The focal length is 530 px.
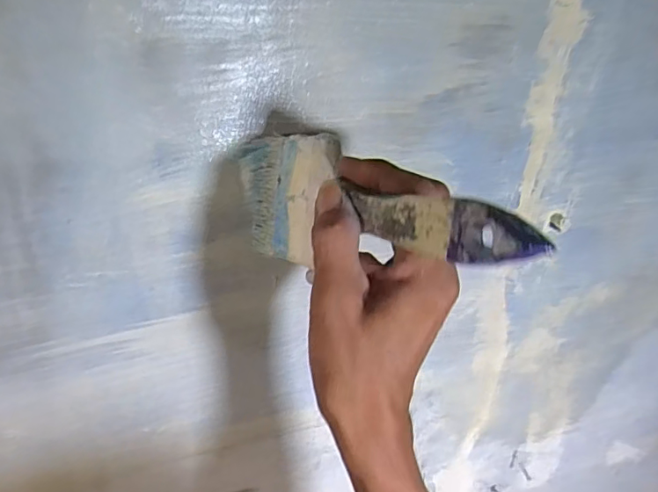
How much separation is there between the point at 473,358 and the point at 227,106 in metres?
0.357

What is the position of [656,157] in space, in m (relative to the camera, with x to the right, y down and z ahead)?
(0.304, -0.082, 0.488)

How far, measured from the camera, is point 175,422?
41.5 centimetres

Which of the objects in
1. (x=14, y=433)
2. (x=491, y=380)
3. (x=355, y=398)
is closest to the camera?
(x=355, y=398)

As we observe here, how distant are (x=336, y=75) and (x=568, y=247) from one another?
0.301 m

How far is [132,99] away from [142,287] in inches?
4.86

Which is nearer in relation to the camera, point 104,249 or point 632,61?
point 104,249

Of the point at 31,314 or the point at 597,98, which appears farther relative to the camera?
the point at 597,98

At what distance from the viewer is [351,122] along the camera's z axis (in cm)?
35.1

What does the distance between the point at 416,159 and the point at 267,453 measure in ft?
0.949

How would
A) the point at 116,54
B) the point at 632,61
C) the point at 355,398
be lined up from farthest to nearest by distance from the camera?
1. the point at 632,61
2. the point at 116,54
3. the point at 355,398

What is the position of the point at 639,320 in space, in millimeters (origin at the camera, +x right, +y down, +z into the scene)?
(362, 86, 611)

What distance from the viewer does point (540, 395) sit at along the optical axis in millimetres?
607

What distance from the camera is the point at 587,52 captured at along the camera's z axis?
39.4 cm

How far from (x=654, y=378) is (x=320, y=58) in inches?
25.15

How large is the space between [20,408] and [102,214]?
6.06 inches

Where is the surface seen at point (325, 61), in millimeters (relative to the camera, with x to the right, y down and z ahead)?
(-2, -113, 322)

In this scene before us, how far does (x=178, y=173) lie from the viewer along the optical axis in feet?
1.060

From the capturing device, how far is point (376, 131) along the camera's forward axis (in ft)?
1.192

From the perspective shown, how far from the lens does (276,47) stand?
30.7cm

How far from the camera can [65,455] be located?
1.270 ft

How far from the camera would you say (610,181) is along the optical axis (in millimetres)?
478

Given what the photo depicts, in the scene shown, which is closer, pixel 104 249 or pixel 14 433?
pixel 104 249
